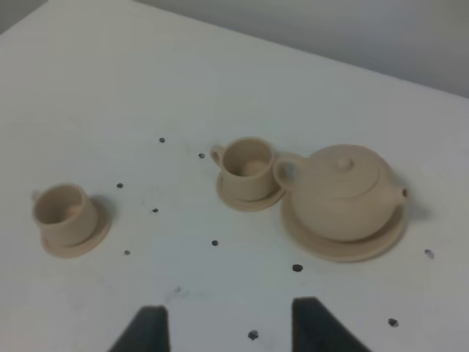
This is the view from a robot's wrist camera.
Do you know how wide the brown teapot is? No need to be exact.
About 0.08 m.

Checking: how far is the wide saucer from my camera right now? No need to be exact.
About 0.43 m.

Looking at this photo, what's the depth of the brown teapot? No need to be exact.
About 0.40 m.

